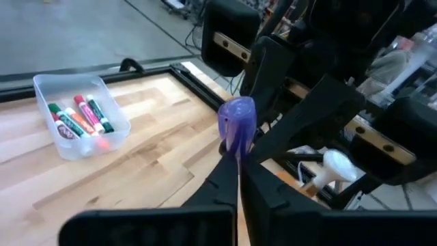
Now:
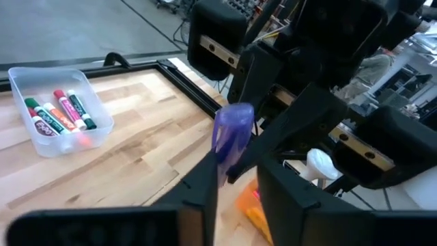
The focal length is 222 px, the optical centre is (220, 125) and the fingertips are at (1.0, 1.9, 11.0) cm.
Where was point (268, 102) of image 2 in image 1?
[281, 96]
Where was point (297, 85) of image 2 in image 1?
[311, 78]
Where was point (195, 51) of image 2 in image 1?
[209, 48]
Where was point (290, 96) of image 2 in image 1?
[304, 90]
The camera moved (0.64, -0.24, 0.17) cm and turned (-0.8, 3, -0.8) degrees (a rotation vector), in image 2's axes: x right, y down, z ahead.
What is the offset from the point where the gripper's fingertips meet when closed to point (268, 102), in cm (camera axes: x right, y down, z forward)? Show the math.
In image 1: (281, 96)
Lens distortion: small
Corrected for the turn = (281, 96) rotated by (0.8, -3, 0.8) degrees = (269, 94)
Parallax in y = 94 - 102 = -8 px, too small to triangulate
Estimated depth ≈ 18.2 cm
Right of the camera = (x - centre x) * depth / focal length = (268 - 220) * 18.2 / 222 = 3.9 cm
Down from the camera = (y - centre y) * depth / focal length = (102 - 125) * 18.2 / 222 = -1.9 cm
Offset = (right, down, depth) - fingertips = (3.9, -1.9, 18.2) - (1.0, 1.9, 11.0) = (2.9, -3.8, 7.2) cm
Between the fingers? no
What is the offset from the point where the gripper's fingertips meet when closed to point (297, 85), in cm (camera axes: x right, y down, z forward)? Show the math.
In image 1: (311, 78)
Lens distortion: small
Corrected for the turn = (311, 78) rotated by (0.8, -3, 0.8) degrees = (299, 77)
Parallax in y = 77 - 85 = -8 px, too small to triangulate
Estimated depth ≈ 16.4 cm
Right of the camera = (x - centre x) * depth / focal length = (297 - 220) * 16.4 / 222 = 5.7 cm
Down from the camera = (y - centre y) * depth / focal length = (85 - 125) * 16.4 / 222 = -3.0 cm
Offset = (right, down, depth) - fingertips = (5.7, -3.0, 16.4) - (1.0, 1.9, 11.0) = (4.7, -4.9, 5.4) cm
Between the fingers? no
